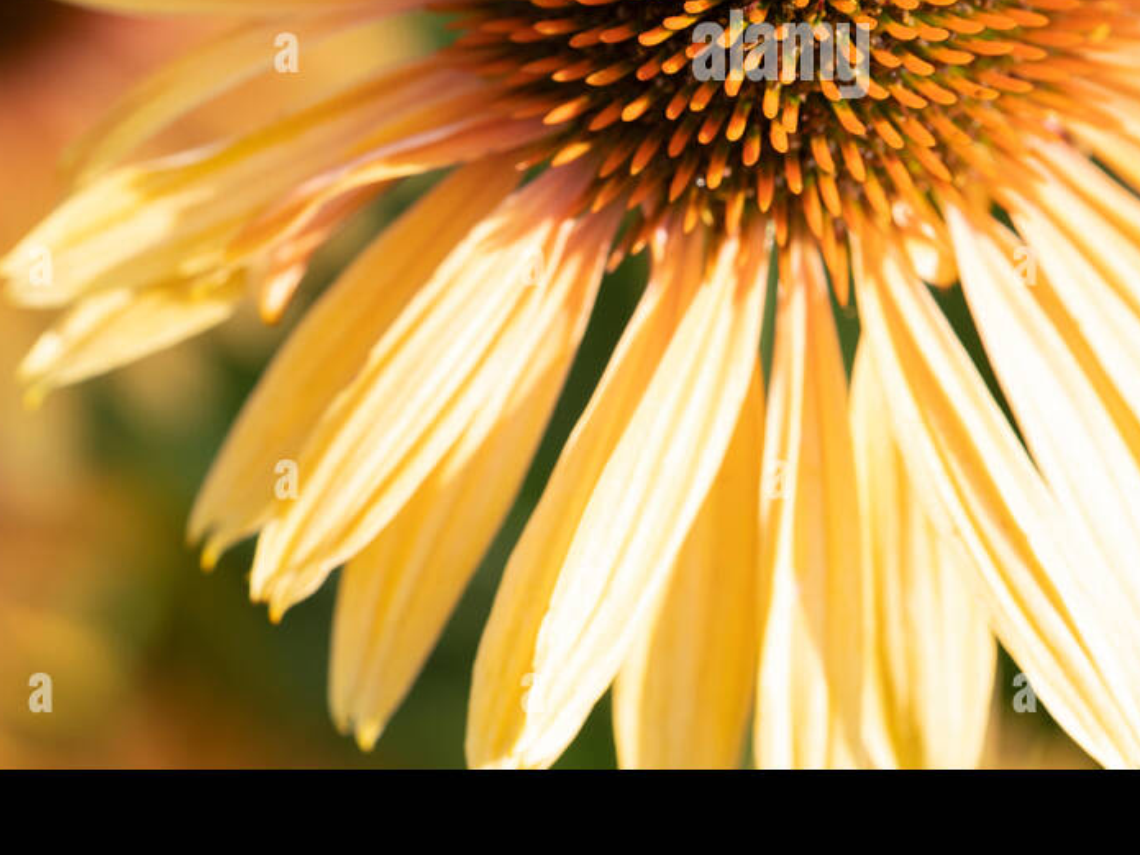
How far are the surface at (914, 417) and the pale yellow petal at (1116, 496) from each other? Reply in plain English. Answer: Approximately 1.3 centimetres.
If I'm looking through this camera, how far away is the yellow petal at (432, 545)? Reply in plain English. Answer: I'd say 15.6 centimetres.
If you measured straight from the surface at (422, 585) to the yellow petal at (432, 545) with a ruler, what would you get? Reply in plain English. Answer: Roughly 0.2 centimetres.
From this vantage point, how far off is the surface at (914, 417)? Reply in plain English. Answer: About 15.5 centimetres.
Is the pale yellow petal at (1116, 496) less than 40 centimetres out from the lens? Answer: Yes
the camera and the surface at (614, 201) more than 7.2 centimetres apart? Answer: Yes
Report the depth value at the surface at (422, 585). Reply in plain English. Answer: Roughly 15.6 centimetres from the viewpoint.
